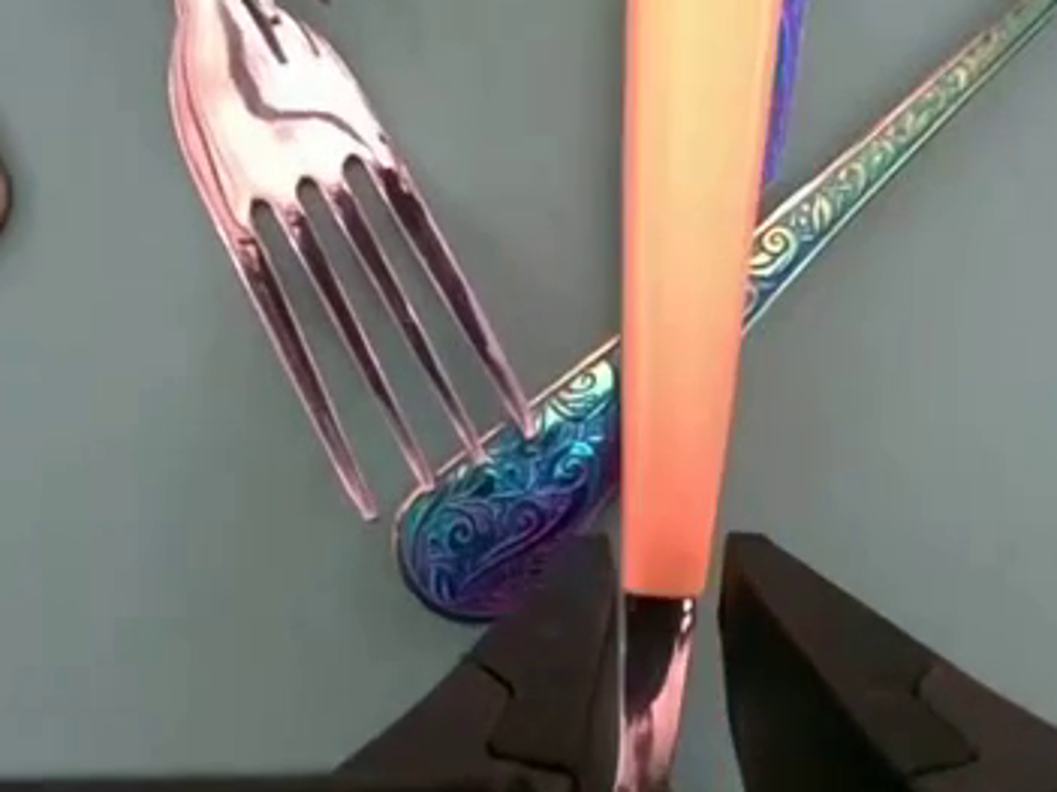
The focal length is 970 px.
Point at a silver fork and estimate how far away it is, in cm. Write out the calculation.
Pixel: (275, 121)
Endpoints: (214, 222), (387, 136)
Apparent span = sqrt((387 - 214)^2 + (222 - 136)^2) = 193 px
True span: about 2.5 cm
Distance = focal length * true span / apparent span = 970 * 2.5 / 193 = 12.6 cm
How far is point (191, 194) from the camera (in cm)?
12.5
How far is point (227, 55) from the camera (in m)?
0.125
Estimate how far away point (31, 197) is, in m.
0.122
